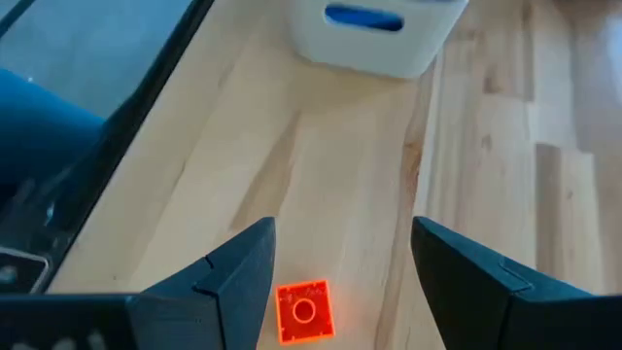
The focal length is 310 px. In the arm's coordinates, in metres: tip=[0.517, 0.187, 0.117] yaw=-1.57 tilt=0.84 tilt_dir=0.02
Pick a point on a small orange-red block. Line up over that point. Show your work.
Small orange-red block: at (303, 311)
Going straight down, the gripper lands at: (336, 280)
Offset right in the image ≈ -0.020 m
Offset up in the image ≈ -0.021 m
Image right, in the arm's axes = (cos(yaw), sin(yaw)) = (cos(-1.57), sin(-1.57)) = (0.001, -1.000)
Image up, in the arm's axes = (-sin(yaw), cos(yaw)) = (1.000, 0.001)
Move = offset right · image right + offset up · image up = -0.020 · (0.001, -1.000) + (-0.021) · (1.000, 0.001) = (-0.021, 0.020) m
Target = tip + move = (0.517, 0.187) + (-0.021, 0.020) = (0.496, 0.207) m
Length of the move = √((-0.021)² + 0.020²) = 0.029 m
Lined up already (within 0.02 m)? 0.029 ≥ 0.02, so no
